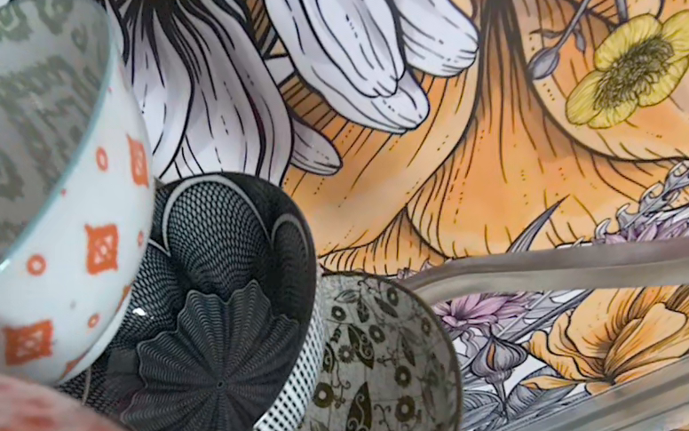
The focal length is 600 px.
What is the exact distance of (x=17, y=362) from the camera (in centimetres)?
10.7

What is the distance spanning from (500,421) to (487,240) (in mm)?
273

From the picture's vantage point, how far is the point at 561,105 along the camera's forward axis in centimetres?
34.2

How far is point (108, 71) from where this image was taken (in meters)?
0.122

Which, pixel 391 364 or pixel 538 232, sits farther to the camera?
pixel 538 232

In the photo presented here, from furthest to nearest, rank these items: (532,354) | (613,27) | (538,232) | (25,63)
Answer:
(532,354) → (538,232) → (613,27) → (25,63)

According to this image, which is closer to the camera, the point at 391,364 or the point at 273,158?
the point at 391,364

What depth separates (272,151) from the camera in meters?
0.323

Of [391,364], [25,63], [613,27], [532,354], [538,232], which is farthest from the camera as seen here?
[532,354]

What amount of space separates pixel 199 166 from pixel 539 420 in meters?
0.445

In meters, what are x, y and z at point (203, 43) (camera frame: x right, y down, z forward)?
(-0.065, -0.070, 0.277)

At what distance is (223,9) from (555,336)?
1.206 ft

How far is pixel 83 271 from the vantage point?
11.3cm

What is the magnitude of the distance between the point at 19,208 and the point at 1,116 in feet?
0.086

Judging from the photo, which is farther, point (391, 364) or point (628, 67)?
point (628, 67)

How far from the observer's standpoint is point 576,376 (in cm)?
55.6

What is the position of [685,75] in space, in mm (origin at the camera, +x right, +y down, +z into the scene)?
(173, -63, 347)

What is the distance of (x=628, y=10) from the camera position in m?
0.313

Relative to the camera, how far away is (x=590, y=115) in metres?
0.351

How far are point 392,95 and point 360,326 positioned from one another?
113 mm

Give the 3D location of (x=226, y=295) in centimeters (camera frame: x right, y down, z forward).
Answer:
(-4.7, 3.0, 22.8)

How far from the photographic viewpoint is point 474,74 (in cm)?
31.8

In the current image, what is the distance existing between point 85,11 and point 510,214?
0.984 ft
